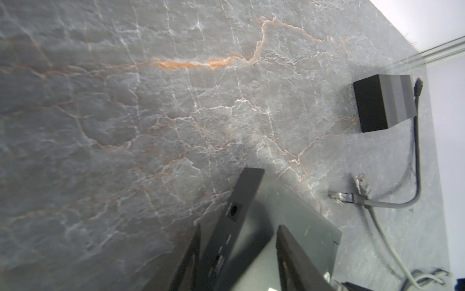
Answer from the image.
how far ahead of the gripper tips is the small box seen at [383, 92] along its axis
Roughly 0.146 metres.
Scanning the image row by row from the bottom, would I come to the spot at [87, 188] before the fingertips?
No.
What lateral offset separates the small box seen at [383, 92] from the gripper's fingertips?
Right: 0.188 metres.
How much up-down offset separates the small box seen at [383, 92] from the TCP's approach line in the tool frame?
Up: 0.049 metres.
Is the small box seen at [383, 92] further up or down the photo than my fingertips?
Up.
